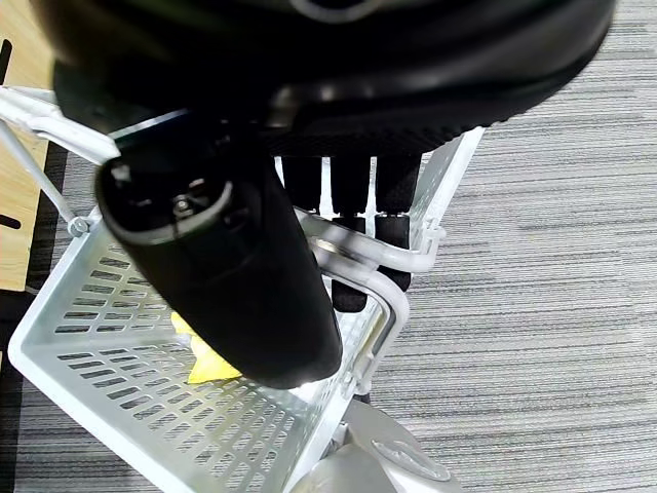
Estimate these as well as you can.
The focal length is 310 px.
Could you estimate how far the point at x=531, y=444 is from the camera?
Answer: Depth: 512 mm.
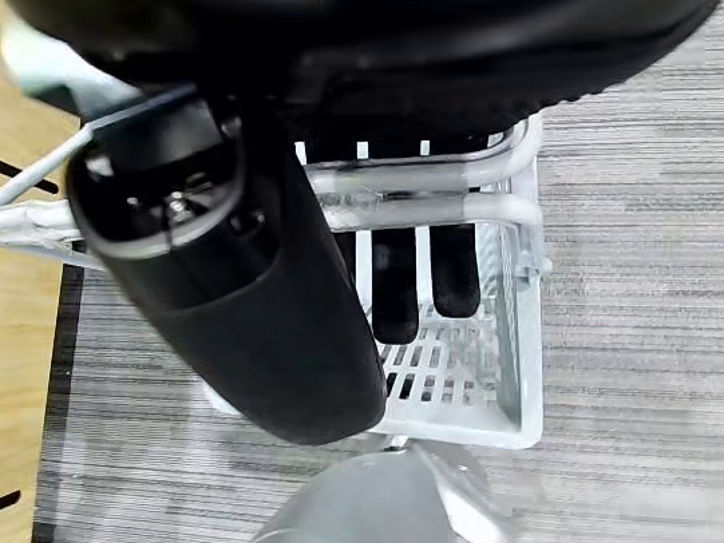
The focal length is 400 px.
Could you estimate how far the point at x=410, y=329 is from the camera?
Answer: Depth: 125 mm.
